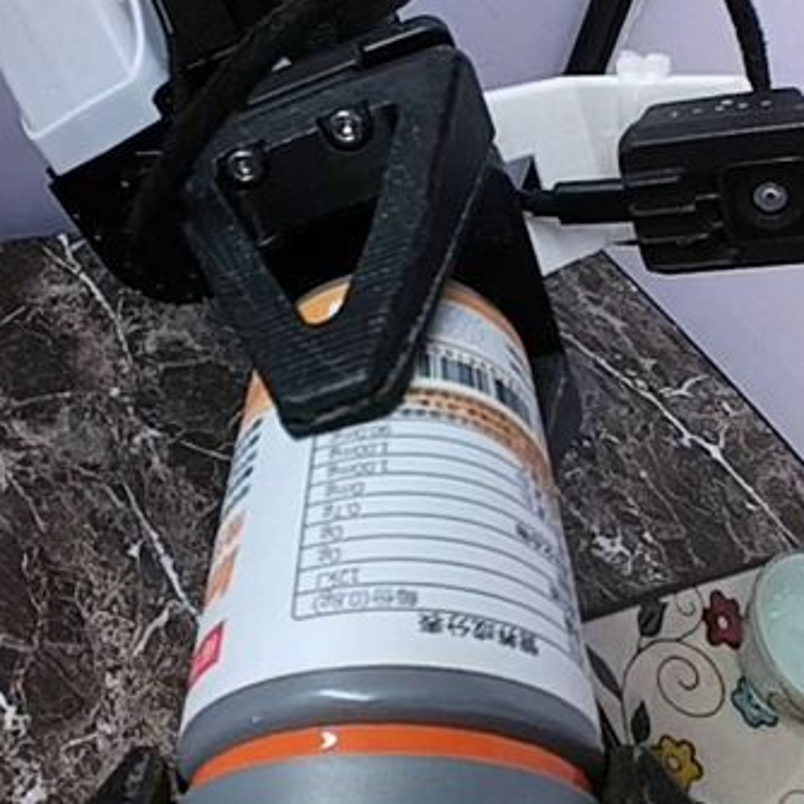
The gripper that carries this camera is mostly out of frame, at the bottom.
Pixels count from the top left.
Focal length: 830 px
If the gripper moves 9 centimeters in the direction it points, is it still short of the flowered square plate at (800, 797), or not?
Yep

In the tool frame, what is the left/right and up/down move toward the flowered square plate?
In the plane normal to the approach direction, the tool must move to align with the flowered square plate by 23.9 centimeters to the right and 30.3 centimeters down.

